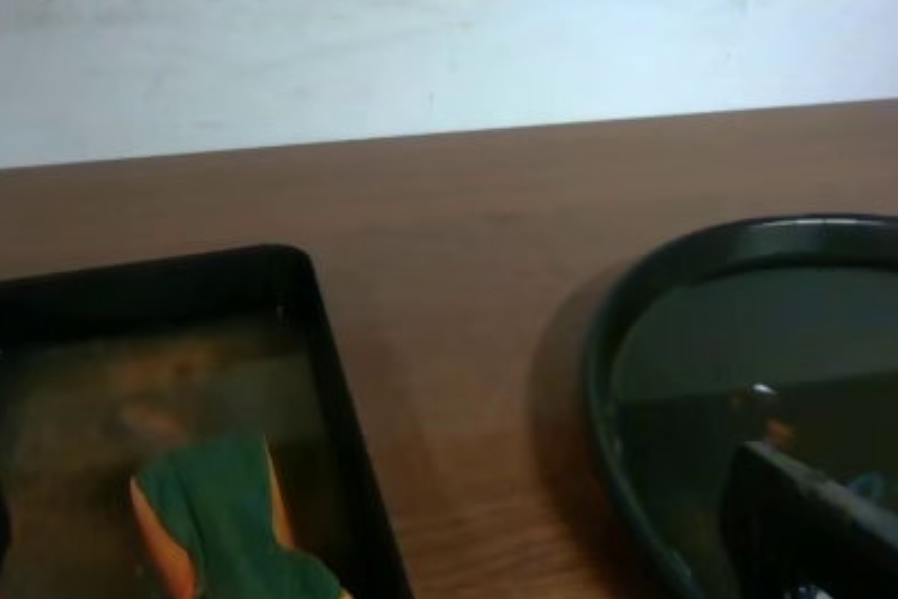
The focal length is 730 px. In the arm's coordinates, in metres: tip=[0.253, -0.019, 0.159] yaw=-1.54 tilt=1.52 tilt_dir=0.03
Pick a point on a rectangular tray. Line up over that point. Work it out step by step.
Rectangular tray: at (88, 365)
Spot straight below the gripper: below the image
Gap right in the image ≈ -0.147 m
Gap up in the image ≈ 0.226 m
Image right, in the arm's axes = (cos(yaw), sin(yaw)) = (cos(-1.54), sin(-1.54)) = (0.031, -1.000)
Image up, in the arm's axes = (-sin(yaw), cos(yaw)) = (1.000, 0.031)
Move = gap right · image right + gap up · image up = -0.147 · (0.031, -1.000) + 0.226 · (1.000, 0.031) = (0.221, 0.154) m
Goal = tip + move = (0.253, -0.019) + (0.221, 0.154) = (0.474, 0.135) m
Length of the move = √(0.221² + 0.154²) = 0.269 m
Already lined up (within 0.02 m)? 0.269 ≥ 0.02, so no
